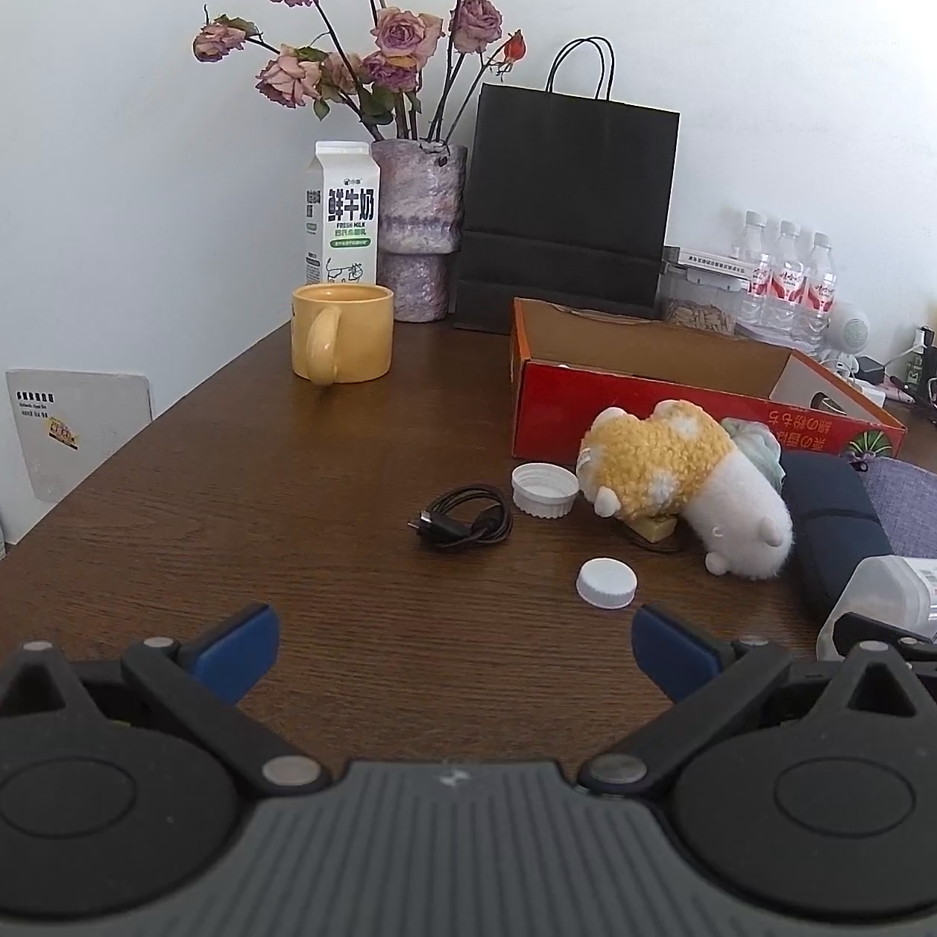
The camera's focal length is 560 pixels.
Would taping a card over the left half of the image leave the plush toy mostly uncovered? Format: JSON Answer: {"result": "yes"}
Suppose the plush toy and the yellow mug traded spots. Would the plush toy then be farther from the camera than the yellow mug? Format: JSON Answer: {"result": "yes"}
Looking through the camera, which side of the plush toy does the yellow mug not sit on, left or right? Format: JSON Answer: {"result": "right"}
